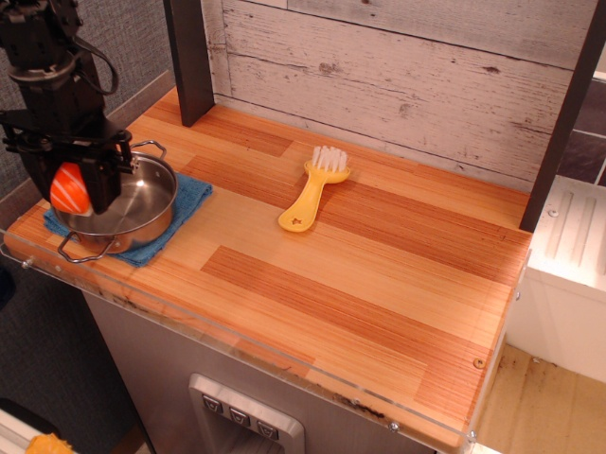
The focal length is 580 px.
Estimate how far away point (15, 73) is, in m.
0.35
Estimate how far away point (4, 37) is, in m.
0.34
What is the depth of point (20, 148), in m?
0.40
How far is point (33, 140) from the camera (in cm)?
40.3
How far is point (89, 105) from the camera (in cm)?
39.7
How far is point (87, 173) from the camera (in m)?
0.40
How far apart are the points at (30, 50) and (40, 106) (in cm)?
3.9
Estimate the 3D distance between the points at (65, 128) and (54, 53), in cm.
5.0
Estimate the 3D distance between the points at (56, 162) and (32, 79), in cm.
9.0
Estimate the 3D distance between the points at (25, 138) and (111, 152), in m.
0.06
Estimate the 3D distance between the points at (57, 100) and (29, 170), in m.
0.07
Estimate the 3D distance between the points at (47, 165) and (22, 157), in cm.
2.2
